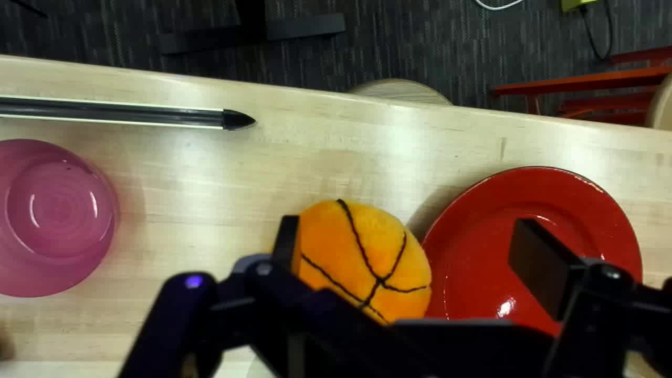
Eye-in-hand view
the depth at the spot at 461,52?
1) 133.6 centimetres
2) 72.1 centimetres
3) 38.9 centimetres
1
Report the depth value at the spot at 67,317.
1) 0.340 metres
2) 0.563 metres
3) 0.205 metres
1
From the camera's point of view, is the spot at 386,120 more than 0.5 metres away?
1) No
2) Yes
1
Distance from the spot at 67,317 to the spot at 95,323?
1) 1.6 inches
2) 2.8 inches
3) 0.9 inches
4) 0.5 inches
3
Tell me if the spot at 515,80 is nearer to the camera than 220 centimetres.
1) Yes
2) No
1
